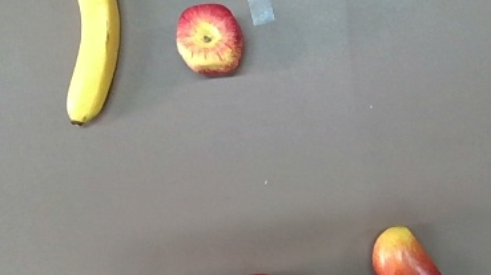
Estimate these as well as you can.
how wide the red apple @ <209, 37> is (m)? 0.067
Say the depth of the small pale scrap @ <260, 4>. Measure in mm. 562
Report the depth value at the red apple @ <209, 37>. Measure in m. 0.514
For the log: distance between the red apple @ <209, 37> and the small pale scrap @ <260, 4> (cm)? 8.5
